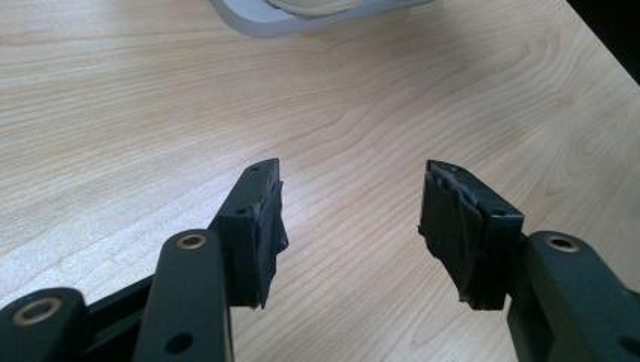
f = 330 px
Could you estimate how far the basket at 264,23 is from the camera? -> 203 millimeters.
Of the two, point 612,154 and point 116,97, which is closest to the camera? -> Point 116,97.
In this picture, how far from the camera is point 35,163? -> 133 millimeters.
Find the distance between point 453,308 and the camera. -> 186 millimeters.
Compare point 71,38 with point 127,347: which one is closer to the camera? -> Point 127,347.
